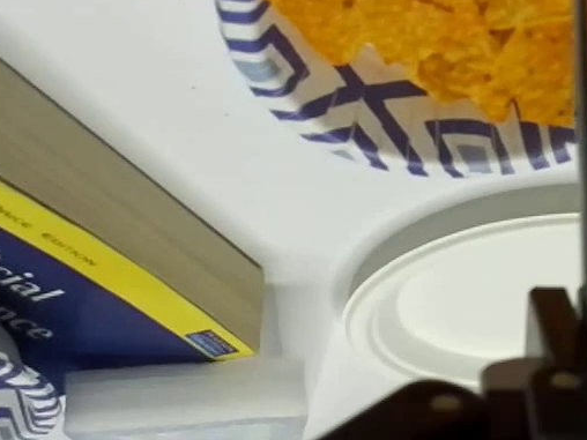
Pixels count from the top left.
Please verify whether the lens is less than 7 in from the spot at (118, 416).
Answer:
no
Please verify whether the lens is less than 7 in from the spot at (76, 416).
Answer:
no
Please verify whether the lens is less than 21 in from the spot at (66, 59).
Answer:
yes
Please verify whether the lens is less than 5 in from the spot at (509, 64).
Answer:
no
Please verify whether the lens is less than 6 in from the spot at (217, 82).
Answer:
no
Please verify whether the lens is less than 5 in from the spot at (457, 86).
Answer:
no
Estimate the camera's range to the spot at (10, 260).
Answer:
13.9 in
